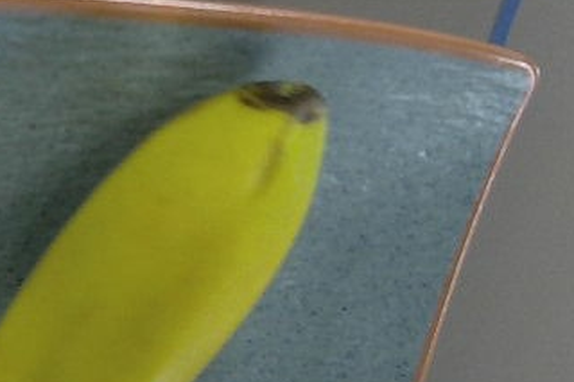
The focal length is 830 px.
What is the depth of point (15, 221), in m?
0.167
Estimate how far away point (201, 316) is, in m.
0.148
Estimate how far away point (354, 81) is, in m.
0.180
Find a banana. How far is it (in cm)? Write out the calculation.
Position in the image: (169, 253)
Edges: (42, 260), (202, 369)
Size in the image = √((202 - 42)² + (369 - 260)²) = 194 px
True size ≈ 3.5 cm
Depth = focal length × true size / size in the image = 830 × 3.5 / 194 = 15.0 cm
